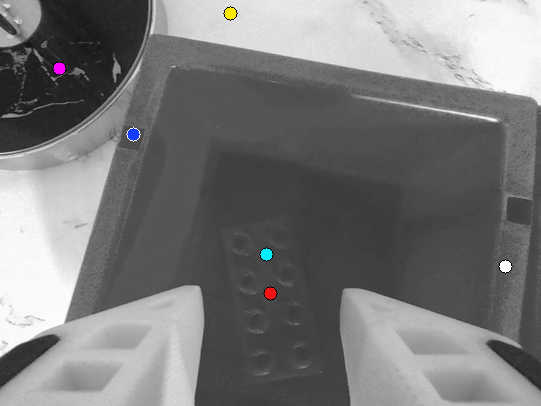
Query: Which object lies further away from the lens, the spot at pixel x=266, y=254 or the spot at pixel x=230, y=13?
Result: the spot at pixel x=230, y=13
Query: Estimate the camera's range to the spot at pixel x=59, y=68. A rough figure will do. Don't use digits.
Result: one hundred sixty-seven millimetres
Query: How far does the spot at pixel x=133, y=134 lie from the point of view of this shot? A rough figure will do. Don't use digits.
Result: ninety-seven millimetres
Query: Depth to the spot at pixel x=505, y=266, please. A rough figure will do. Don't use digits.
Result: eighty-eight millimetres
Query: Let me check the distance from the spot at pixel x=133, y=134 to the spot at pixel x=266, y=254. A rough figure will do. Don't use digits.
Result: ninety-two millimetres
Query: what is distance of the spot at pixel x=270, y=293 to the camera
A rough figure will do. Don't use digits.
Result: one hundred sixty-three millimetres
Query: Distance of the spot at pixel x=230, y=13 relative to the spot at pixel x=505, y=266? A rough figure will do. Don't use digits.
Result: one hundred eighty-seven millimetres
